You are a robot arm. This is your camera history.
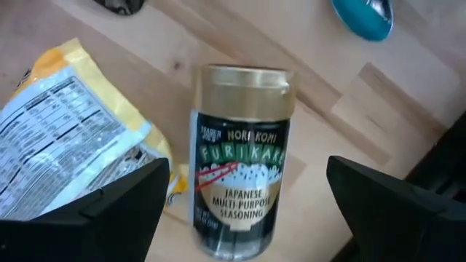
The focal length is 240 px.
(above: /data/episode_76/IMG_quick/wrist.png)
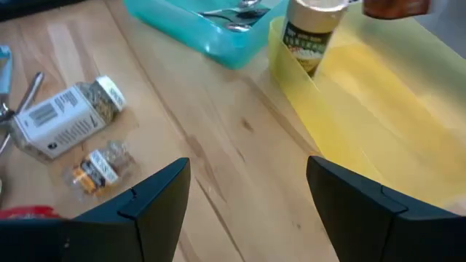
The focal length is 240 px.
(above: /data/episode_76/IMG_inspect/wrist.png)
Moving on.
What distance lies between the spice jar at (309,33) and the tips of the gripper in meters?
The distance from the fingertips to the spice jar at (309,33) is 0.198m.
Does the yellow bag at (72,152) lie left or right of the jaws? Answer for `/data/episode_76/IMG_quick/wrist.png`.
The side of the gripper that the yellow bag at (72,152) is on is the left.
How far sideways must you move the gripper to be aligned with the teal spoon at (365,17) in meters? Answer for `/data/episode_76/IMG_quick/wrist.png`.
The arm's lateral step to align the jaws with the teal spoon at (365,17) is 0.068m to the right.
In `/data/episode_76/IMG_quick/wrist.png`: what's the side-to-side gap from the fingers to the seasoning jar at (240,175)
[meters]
The TCP must translate sideways to align with the seasoning jar at (240,175), by 0.006m to the left.
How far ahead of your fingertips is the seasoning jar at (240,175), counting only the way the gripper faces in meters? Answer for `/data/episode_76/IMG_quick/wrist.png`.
The seasoning jar at (240,175) lies ahead of the gripper tips, along the gripper axis, by 0.012m.
